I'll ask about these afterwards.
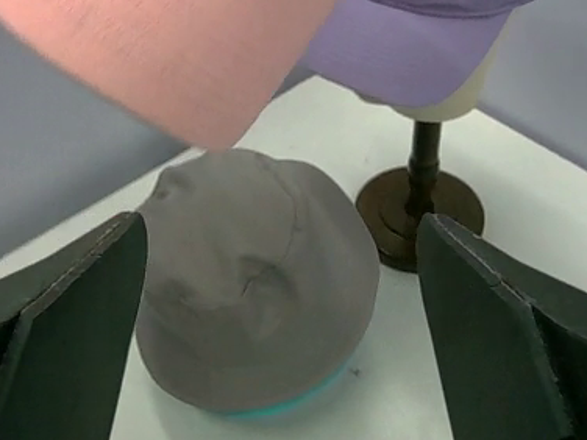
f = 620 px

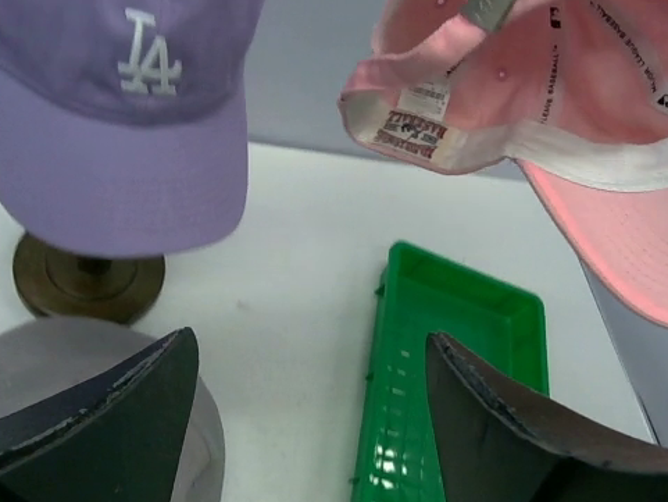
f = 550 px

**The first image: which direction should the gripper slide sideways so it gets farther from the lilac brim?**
left

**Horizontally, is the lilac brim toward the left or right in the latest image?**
left

